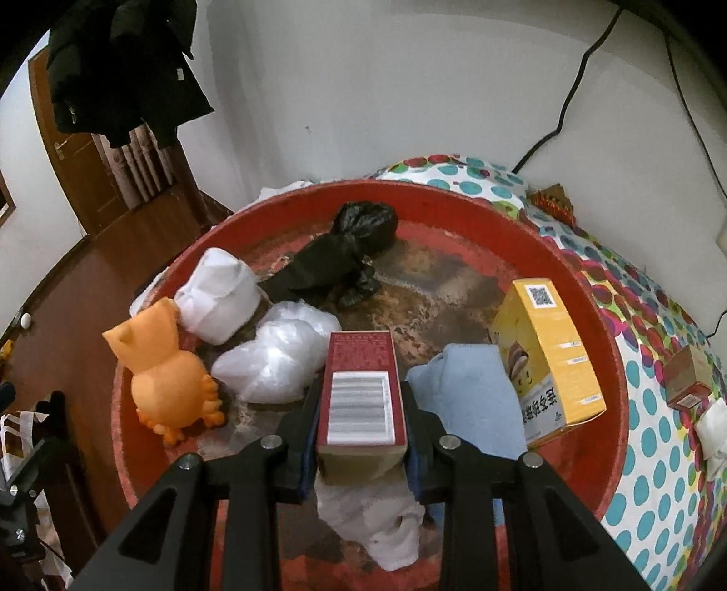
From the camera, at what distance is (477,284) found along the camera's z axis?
20.5cm

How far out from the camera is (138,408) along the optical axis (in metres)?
0.117

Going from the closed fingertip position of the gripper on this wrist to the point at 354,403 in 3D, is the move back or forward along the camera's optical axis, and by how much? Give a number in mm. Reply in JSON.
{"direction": "back", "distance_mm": 37}

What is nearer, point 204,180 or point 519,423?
point 519,423

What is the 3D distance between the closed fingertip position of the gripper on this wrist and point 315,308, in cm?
6.0

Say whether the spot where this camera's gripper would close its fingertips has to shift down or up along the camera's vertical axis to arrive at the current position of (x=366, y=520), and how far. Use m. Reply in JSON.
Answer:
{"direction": "down", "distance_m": 0.048}

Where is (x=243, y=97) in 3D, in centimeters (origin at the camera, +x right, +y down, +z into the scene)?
(-33.3, -62.4, 57.6)

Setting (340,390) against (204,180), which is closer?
(340,390)

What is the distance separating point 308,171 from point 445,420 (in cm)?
65.7

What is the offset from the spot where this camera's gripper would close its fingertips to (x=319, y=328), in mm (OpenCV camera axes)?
(-23, -29, 24)

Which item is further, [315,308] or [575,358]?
[315,308]

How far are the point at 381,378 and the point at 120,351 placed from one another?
13.5cm

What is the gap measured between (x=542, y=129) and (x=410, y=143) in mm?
215

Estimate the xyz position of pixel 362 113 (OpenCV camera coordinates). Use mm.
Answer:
(7, -349, 397)

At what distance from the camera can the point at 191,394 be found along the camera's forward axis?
0.125 m

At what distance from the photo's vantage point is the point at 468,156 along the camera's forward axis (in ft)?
1.078

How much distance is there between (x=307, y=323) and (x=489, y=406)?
0.099m

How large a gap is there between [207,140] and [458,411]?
1.353 metres

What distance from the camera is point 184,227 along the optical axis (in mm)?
1390

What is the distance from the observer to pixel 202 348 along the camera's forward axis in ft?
0.583

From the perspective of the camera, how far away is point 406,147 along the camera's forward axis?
39.2 cm

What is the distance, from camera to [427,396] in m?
0.124

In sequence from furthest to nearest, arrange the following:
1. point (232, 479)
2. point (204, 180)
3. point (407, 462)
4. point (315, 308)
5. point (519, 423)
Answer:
point (204, 180), point (315, 308), point (519, 423), point (407, 462), point (232, 479)

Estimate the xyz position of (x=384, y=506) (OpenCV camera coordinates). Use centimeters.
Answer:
(1.0, 7.8, 9.3)

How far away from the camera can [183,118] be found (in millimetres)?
492

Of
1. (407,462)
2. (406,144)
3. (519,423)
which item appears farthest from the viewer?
(406,144)

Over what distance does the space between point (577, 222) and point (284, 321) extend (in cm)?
36.5
